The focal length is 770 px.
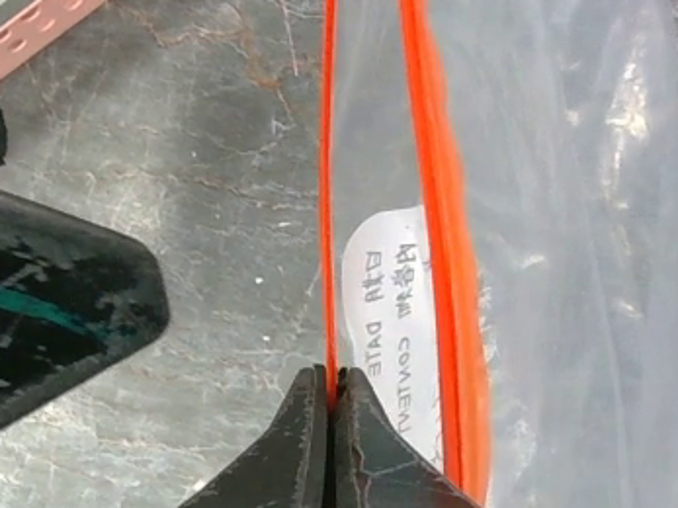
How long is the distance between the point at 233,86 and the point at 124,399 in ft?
0.484

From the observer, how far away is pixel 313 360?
34.0cm

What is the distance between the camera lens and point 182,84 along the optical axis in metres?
0.340

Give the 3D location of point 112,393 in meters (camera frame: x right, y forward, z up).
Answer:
(-0.102, 0.339, -0.063)

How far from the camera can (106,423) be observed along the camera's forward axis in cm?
33.9

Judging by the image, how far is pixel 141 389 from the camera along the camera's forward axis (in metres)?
0.339

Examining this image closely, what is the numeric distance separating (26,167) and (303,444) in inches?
11.08

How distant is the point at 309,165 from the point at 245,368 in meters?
0.095

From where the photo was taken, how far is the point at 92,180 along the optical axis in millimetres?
340

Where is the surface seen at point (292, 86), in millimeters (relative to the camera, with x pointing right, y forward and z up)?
(-21, 340, 73)

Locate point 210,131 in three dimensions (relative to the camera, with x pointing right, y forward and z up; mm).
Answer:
(-57, 340, 54)

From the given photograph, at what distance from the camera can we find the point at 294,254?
1.113 feet

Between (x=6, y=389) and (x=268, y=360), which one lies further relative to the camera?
(x=268, y=360)

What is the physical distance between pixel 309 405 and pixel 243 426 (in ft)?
0.750

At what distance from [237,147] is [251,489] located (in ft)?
0.873

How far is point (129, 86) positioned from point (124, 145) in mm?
26

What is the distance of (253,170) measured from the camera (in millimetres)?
340

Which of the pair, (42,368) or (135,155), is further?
(135,155)

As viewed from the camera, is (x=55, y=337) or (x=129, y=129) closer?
(x=55, y=337)

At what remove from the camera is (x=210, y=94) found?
0.340 meters

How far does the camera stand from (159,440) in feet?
1.112
